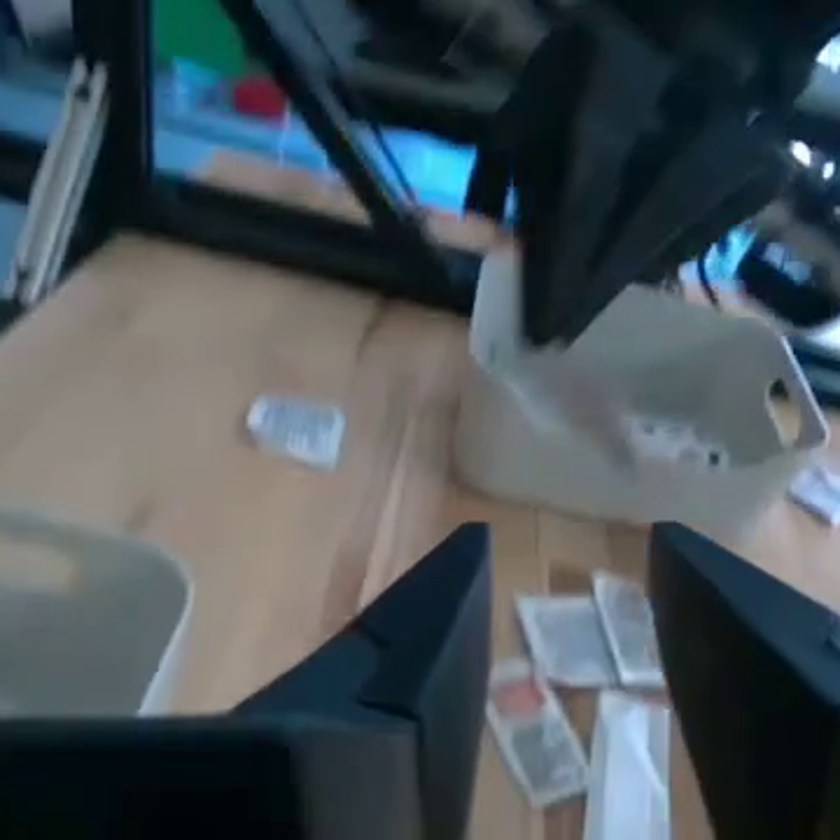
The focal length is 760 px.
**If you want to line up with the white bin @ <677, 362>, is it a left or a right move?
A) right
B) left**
A

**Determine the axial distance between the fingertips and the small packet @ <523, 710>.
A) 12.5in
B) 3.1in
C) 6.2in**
C

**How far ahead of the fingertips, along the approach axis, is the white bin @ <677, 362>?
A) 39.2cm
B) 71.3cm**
A

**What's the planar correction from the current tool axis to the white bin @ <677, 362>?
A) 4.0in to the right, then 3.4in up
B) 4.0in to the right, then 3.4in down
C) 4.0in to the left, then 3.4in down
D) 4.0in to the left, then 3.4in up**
B

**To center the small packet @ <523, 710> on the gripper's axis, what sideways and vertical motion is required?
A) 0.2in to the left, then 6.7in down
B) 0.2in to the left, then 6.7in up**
A

